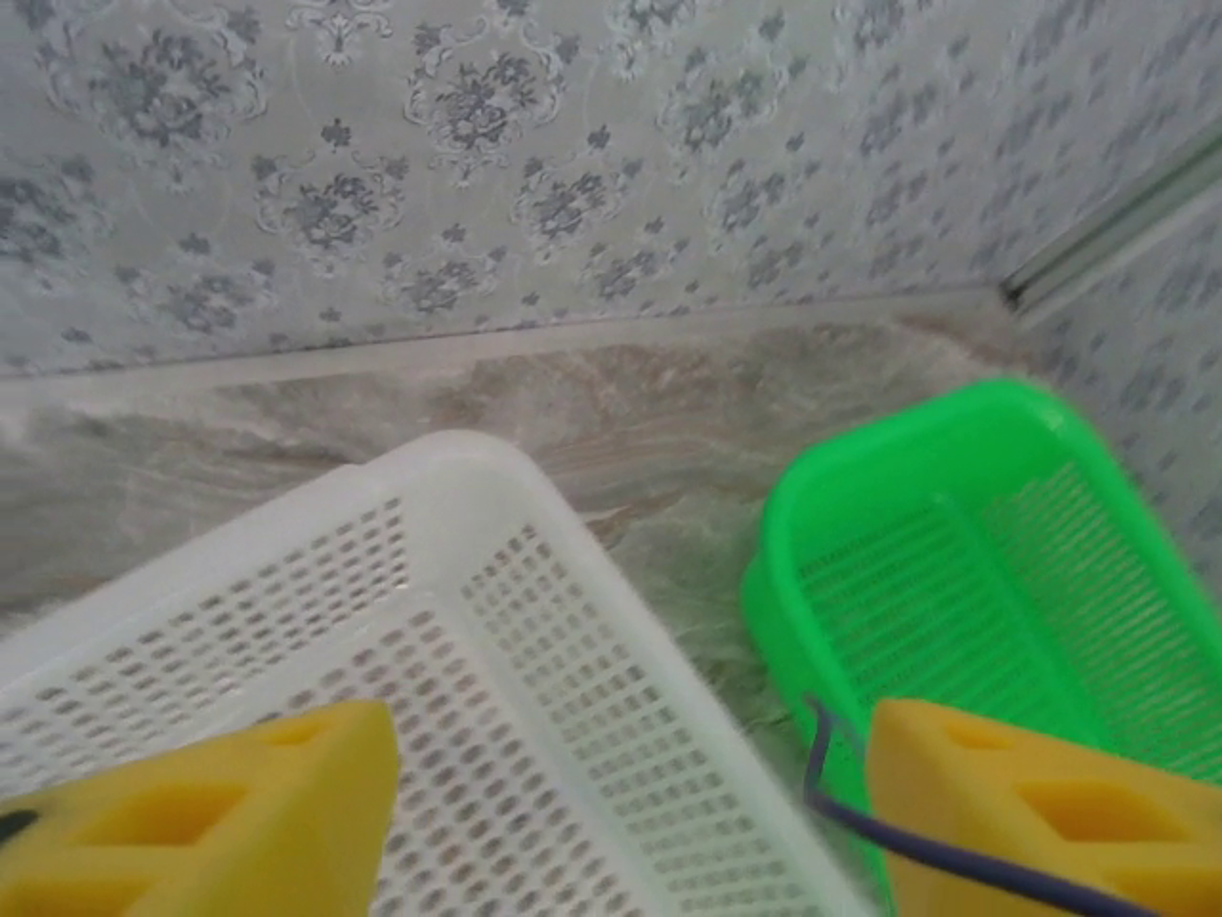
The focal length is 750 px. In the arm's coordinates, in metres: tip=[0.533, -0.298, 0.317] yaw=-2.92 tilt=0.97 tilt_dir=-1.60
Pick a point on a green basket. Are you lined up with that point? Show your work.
Green basket: at (783, 554)
Where the gripper would land if lowered vertically: (417, 818)
Offset right in the image ≈ 0.145 m
Offset up in the image ≈ 0.110 m
Image right, in the arm's axes = (cos(yaw), sin(yaw)) = (cos(-2.92), sin(-2.92)) = (-0.976, -0.220)
Image up, in the arm's axes = (-sin(yaw), cos(yaw)) = (0.220, -0.976)
Move = offset right · image right + offset up · image up = 0.145 · (-0.976, -0.220) + 0.110 · (0.220, -0.976) = (-0.117, -0.139) m
Target = tip + move = (0.533, -0.298) + (-0.117, -0.139) = (0.416, -0.437) m
Distance to move = √((-0.117)² + (-0.139)²) = 0.182 m
Lined up (within 0.02 m)? 0.182 ≥ 0.02, so no
